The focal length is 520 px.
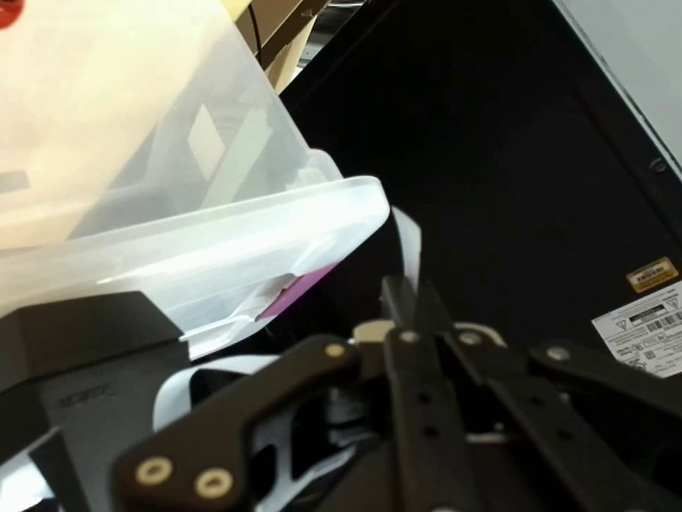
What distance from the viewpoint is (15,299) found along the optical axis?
158 millimetres

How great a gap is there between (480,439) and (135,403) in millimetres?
112

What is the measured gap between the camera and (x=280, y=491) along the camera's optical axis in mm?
102

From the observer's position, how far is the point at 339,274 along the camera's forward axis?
2.324ft

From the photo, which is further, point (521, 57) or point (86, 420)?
point (521, 57)

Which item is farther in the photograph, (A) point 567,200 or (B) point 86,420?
(A) point 567,200

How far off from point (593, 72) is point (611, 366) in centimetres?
46.8

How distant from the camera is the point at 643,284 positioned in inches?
19.70

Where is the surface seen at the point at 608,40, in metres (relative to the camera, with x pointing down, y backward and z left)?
(-0.347, -0.860, -0.429)

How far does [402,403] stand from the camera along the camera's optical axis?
0.311 feet

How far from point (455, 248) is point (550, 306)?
11.9 centimetres

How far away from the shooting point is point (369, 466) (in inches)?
3.48

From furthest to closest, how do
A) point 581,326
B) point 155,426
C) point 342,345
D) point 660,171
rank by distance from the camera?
point 581,326 → point 660,171 → point 155,426 → point 342,345

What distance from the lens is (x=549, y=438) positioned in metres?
0.088

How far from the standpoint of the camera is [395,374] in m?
0.105

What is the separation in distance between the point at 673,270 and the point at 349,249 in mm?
342

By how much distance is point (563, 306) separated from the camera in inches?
21.40

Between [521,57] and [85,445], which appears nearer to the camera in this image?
[85,445]

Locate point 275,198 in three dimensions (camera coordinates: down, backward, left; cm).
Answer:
(-2.5, -22.4, 2.8)

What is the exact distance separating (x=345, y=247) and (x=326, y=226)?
2.26 inches

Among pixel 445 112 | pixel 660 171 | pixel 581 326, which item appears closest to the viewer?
pixel 660 171

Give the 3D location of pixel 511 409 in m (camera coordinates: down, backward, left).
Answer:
(0.028, -0.096, -0.031)

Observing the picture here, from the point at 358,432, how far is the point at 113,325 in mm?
94
